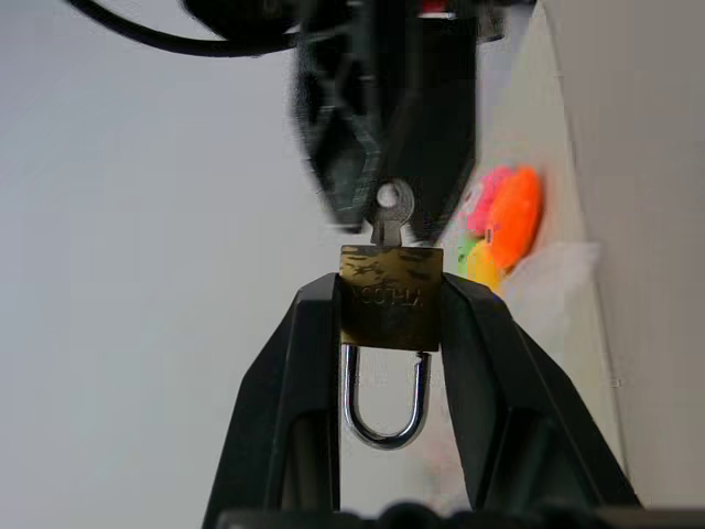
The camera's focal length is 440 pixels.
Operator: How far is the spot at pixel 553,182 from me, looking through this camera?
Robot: 42.6 centimetres
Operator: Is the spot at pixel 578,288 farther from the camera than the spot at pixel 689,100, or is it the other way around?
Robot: the spot at pixel 578,288
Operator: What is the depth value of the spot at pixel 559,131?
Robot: 43.5 centimetres
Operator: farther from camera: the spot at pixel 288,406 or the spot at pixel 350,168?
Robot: the spot at pixel 350,168
